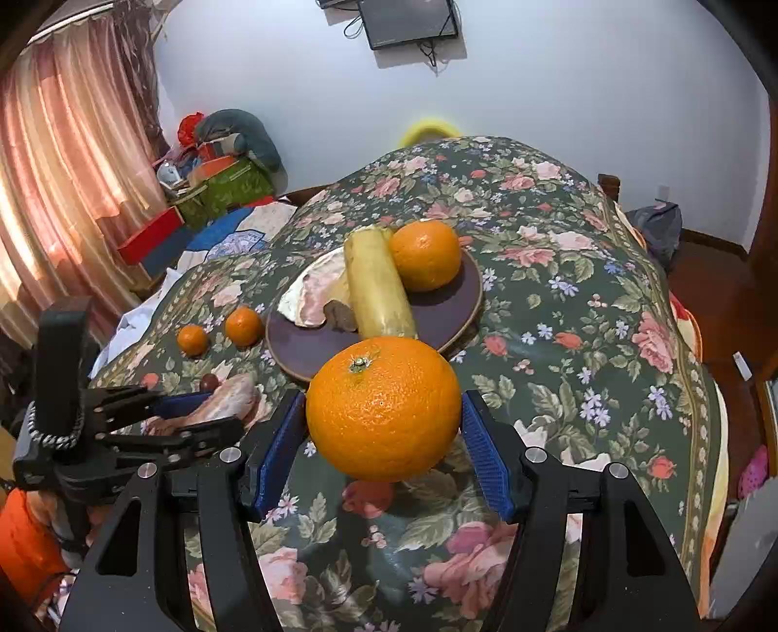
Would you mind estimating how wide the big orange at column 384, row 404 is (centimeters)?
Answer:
roughly 5.6 centimeters
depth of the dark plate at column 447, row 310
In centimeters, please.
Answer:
roughly 23.1 centimeters
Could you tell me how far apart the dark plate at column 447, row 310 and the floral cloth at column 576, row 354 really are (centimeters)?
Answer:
roughly 10.8 centimeters
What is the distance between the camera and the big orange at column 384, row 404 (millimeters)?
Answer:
roughly 95 millimeters
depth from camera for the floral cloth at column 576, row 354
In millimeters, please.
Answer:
roughly 186 millimeters
